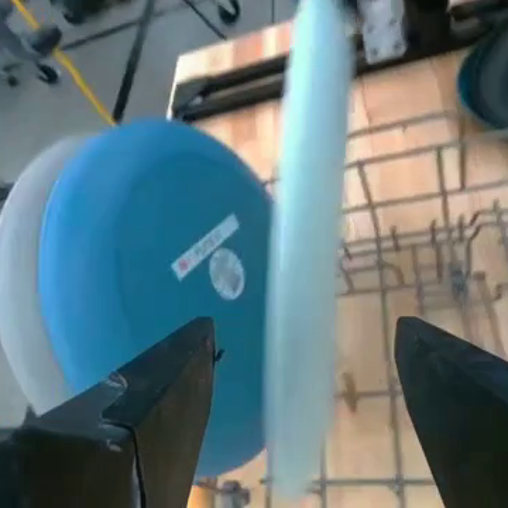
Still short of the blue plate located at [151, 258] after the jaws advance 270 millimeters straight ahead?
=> no
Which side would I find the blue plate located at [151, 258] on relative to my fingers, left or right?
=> left
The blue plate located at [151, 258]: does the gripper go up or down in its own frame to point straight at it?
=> down
